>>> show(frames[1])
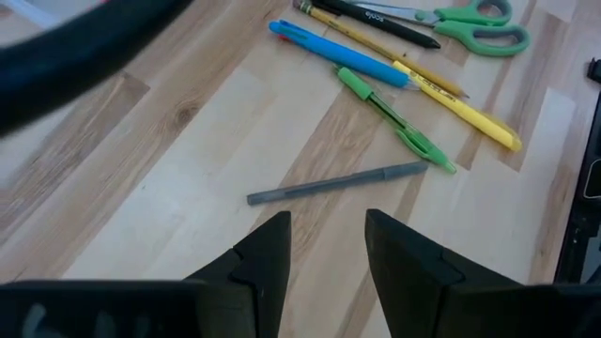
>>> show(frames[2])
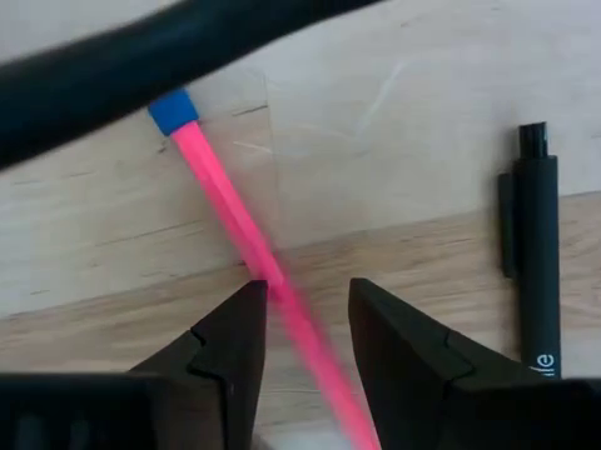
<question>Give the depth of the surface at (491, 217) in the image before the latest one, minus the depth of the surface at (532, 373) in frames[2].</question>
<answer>0.195 m</answer>
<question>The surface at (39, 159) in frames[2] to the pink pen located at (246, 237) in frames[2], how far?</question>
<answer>0.060 m</answer>
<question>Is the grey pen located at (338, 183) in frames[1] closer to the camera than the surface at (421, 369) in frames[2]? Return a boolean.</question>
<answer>false</answer>
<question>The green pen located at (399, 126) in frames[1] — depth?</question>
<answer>0.266 m</answer>
